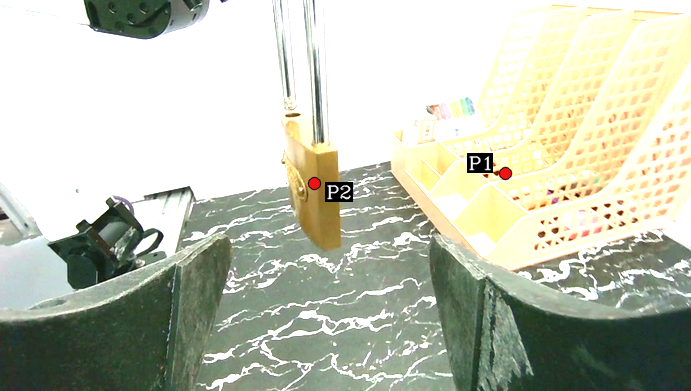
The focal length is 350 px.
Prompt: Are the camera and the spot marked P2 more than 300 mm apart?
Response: No

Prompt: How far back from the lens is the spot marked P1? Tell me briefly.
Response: Around 615 mm.

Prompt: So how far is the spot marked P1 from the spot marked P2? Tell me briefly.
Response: 563 mm

